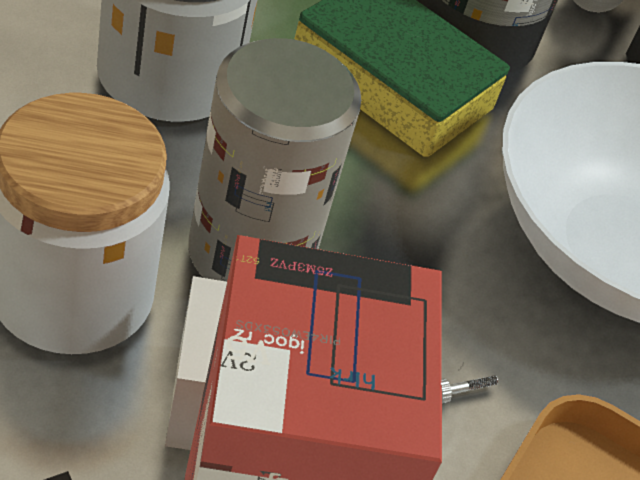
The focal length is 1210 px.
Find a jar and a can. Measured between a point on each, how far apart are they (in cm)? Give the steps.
Jar: pixel (79, 221), depth ≈ 49.9 cm
Can: pixel (271, 149), depth ≈ 52.9 cm
Difference across the image ≈ 8.4 cm
Depth difference = 52.9 - 49.9 = 3.0 cm
Straight-line distance = √(difference across the image² + depth difference²) = √(8.4² + 3.0²) = 8.9 cm
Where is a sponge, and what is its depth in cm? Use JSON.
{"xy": [408, 66], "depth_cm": 70.1}
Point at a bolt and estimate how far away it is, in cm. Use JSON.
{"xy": [465, 386], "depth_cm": 59.4}
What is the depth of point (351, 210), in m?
0.667
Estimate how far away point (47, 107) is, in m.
0.529
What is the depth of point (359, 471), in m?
0.363
